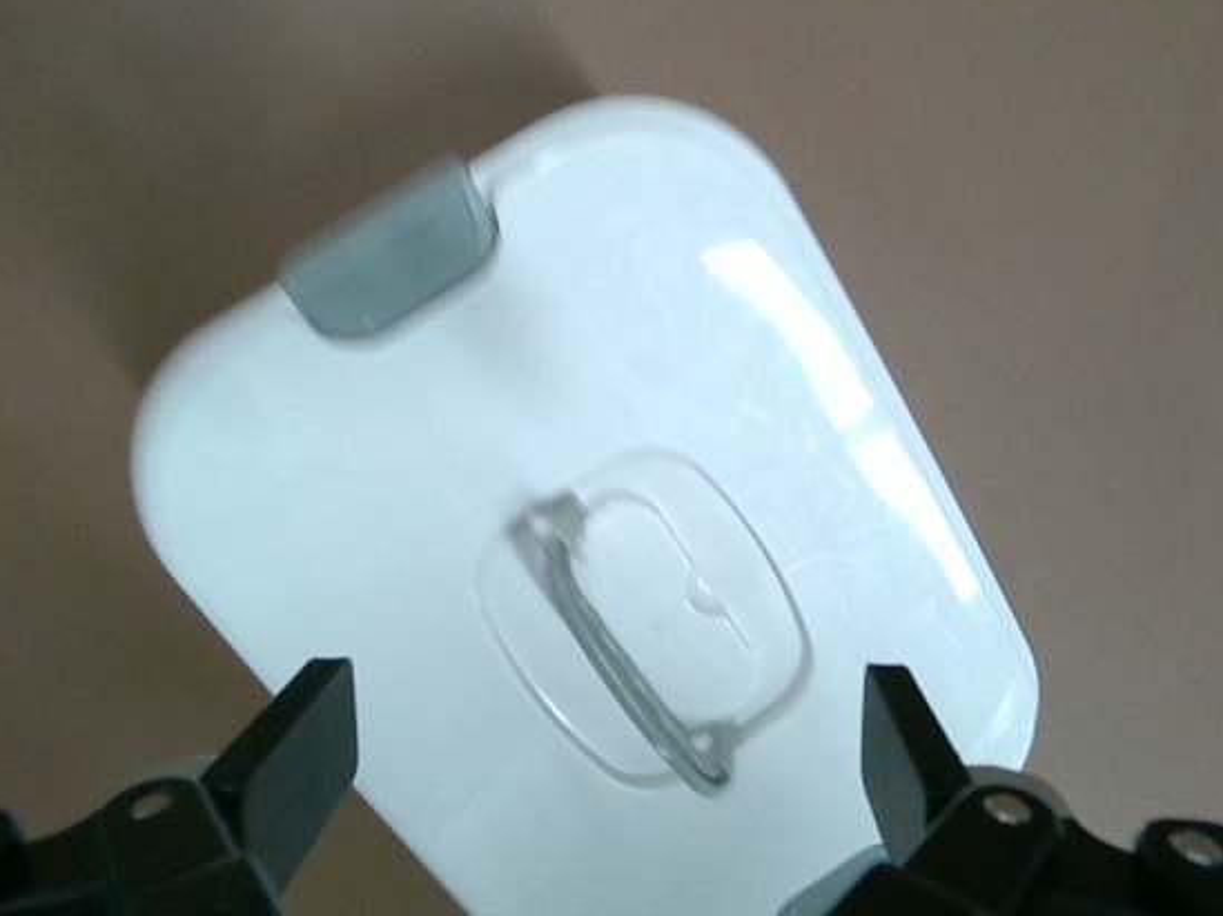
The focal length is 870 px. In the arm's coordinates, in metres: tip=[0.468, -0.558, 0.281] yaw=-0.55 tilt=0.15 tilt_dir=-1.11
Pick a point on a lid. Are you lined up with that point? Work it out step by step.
Lid: at (682, 339)
Going straight down, the gripper lands at: (583, 489)
Offset right in the picture ≈ 0.037 m
Offset up in the picture ≈ 0.054 m
Picture right, in the arm's axes = (cos(yaw), sin(yaw)) = (cos(-0.55), sin(-0.55)) = (0.853, -0.523)
Picture up, in the arm's axes = (-sin(yaw), cos(yaw)) = (0.523, 0.853)
Move = offset right × picture right + offset up × picture up = 0.037 × (0.853, -0.523) + 0.054 × (0.523, 0.853) = (0.060, 0.027) m
Goal = tip + move = (0.468, -0.558) + (0.060, 0.027) = (0.528, -0.531) m
Distance to move = √(0.060² + 0.027²) = 0.066 m
Lined up (within 0.02 m)? 0.066 ≥ 0.02, so no
